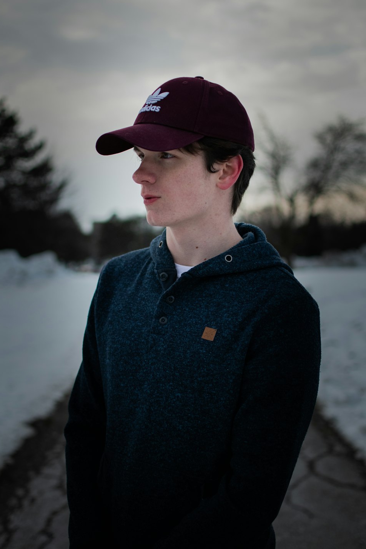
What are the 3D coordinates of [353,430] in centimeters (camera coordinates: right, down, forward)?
(152, 139, 348)

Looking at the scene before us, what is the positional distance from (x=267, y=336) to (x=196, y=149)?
2.15 ft

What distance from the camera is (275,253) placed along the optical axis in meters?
1.36

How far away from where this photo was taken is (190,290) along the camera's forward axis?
4.42ft

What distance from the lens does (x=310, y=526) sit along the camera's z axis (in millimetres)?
2395

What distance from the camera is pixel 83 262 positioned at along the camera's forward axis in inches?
1008

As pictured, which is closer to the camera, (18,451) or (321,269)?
(18,451)

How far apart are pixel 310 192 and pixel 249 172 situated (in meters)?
12.7

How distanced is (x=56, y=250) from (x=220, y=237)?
2118cm

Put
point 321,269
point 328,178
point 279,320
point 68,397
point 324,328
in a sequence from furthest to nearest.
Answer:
point 321,269, point 328,178, point 324,328, point 68,397, point 279,320

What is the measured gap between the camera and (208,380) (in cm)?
122

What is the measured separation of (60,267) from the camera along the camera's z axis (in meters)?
18.7

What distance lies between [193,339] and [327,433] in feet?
9.51

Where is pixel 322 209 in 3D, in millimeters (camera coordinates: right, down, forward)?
(4921, -2296, 13780)

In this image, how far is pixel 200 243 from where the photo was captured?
4.65 ft

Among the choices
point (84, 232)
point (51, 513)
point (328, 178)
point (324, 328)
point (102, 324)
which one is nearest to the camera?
point (102, 324)

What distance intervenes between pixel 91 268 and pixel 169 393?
75.4ft

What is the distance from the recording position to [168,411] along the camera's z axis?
127 centimetres

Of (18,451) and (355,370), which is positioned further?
(355,370)

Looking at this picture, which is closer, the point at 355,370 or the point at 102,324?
the point at 102,324

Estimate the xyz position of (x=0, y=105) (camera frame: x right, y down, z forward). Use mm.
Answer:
(-8808, -8145, 18842)

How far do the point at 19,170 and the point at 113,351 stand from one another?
21.2 m

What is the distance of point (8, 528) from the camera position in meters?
2.37
